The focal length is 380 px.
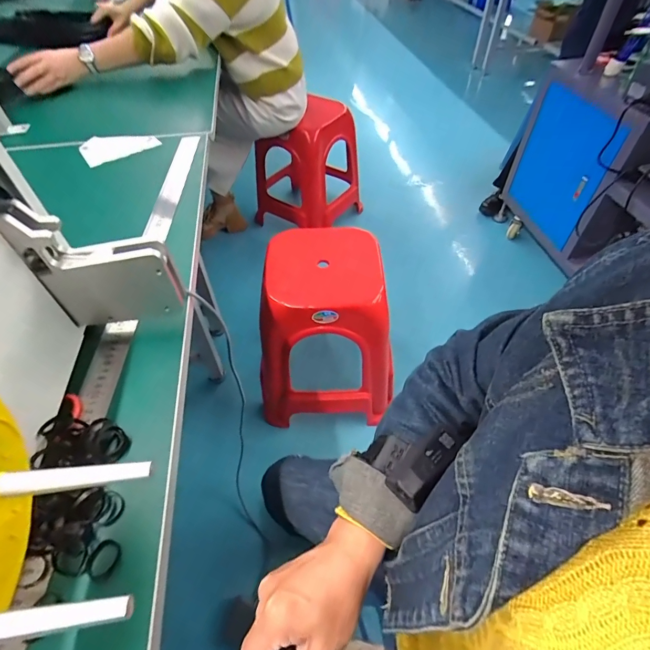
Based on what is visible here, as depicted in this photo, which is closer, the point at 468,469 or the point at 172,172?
the point at 468,469

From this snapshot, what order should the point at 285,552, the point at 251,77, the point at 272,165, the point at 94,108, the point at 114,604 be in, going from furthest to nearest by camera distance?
1. the point at 272,165
2. the point at 251,77
3. the point at 94,108
4. the point at 285,552
5. the point at 114,604

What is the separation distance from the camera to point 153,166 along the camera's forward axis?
774 mm

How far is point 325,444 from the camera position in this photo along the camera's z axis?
1.167m

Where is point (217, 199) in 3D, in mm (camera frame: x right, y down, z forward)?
(-498, -578, 1766)

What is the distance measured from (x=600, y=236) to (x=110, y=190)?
4.737ft

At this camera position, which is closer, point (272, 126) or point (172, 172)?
point (172, 172)

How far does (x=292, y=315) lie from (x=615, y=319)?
0.735m

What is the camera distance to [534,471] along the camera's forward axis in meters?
0.171

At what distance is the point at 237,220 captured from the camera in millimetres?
1843

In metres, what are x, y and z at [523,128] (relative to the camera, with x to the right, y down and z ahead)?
(0.818, -0.809, 1.578)

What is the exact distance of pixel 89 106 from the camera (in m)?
1.049

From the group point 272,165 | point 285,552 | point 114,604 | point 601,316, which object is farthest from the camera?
point 272,165

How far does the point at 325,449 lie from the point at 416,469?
0.921 metres

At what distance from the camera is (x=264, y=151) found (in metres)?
1.565

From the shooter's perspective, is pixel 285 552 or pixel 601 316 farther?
pixel 285 552

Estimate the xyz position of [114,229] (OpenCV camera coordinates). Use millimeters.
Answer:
(-427, -193, 776)

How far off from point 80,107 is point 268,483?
1108 mm

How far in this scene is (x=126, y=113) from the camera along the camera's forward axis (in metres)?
1.091

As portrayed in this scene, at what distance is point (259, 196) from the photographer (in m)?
1.765

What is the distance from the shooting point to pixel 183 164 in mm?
737

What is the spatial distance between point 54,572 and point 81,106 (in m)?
1.174

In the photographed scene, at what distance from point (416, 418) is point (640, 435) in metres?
0.197
